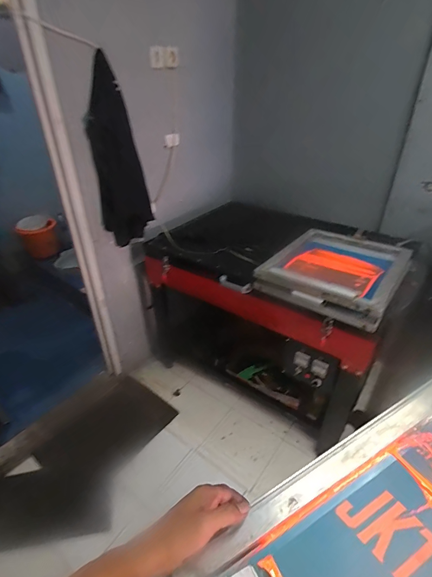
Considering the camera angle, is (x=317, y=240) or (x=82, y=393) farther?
(x=82, y=393)

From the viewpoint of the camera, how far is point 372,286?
1.073 m

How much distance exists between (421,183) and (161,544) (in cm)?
170.6

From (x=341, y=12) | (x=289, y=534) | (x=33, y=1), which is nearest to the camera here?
(x=289, y=534)

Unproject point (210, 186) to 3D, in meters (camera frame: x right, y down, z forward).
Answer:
(-0.033, -0.561, 1.796)

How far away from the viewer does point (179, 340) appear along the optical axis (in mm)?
1839

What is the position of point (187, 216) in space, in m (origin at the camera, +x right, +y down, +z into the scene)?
(-0.156, -0.392, 1.761)

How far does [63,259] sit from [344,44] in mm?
2080

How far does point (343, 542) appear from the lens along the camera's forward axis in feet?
1.262

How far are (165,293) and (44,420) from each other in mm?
845

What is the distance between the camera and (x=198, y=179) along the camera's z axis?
1.759 m

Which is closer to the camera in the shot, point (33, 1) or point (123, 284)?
point (33, 1)

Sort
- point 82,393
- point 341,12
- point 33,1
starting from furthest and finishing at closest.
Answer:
point 82,393
point 341,12
point 33,1

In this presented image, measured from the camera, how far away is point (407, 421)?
0.456 metres

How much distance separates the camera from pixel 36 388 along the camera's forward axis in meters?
1.635

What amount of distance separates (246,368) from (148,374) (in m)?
0.544

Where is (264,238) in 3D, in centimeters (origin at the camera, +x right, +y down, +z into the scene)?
(22.4, -23.1, 148.9)

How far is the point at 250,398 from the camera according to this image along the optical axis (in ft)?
5.404

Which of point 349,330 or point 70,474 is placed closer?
point 349,330

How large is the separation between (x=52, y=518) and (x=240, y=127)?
199.6 centimetres

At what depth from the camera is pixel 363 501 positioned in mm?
411

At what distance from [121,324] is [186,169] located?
905mm

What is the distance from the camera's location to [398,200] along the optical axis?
156.5 cm
